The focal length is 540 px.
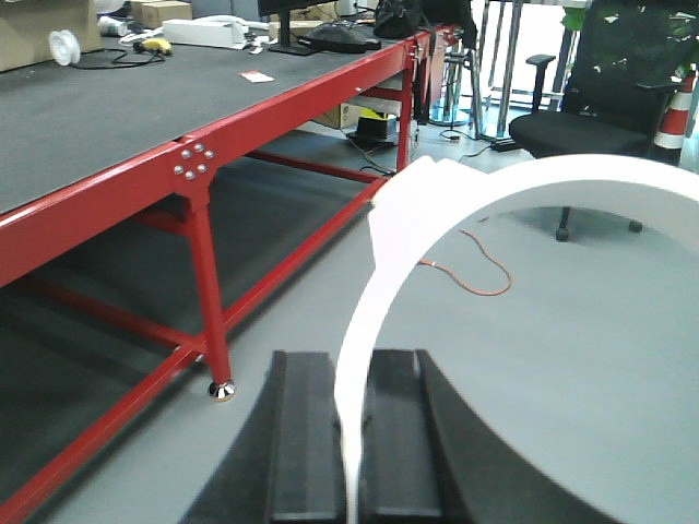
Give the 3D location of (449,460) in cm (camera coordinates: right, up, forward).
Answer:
(1.4, -3.0, 7.6)

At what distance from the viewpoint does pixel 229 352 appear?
5.566 ft

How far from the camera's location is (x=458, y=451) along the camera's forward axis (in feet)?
0.26

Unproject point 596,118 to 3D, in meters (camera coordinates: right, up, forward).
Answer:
(1.152, 0.586, 2.518)

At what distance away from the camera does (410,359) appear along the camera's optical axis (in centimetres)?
10.6

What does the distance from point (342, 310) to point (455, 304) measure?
40.2 centimetres

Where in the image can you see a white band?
[568, 180]

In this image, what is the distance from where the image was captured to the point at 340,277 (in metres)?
2.06

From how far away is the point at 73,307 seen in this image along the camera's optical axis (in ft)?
5.99

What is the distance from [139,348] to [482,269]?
125.9cm

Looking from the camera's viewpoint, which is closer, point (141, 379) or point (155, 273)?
point (141, 379)

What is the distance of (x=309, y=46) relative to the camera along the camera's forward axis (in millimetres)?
1984

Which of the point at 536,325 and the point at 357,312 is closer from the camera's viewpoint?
the point at 357,312

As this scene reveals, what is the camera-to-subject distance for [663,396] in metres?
1.54

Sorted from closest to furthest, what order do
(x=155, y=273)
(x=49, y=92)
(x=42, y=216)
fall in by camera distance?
(x=42, y=216) → (x=49, y=92) → (x=155, y=273)

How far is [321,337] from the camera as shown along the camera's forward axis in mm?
1761

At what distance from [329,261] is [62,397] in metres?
1.04

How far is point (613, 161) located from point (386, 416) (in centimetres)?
7.3
